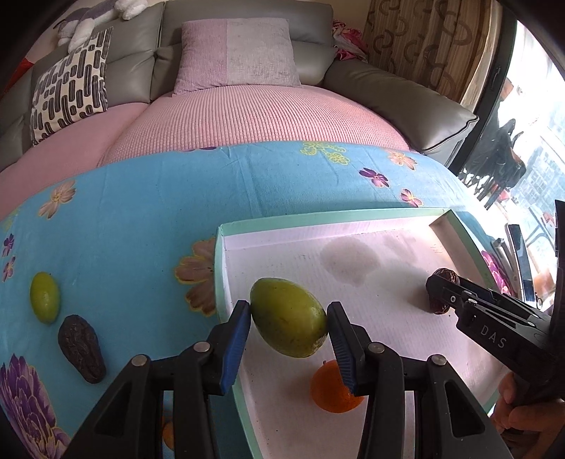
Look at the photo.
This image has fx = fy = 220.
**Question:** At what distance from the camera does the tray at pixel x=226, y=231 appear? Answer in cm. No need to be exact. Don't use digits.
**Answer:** Sixteen centimetres.

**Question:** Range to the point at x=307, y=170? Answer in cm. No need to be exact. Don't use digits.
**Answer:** Twenty-seven centimetres.

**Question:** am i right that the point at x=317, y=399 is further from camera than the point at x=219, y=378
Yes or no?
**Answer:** Yes.

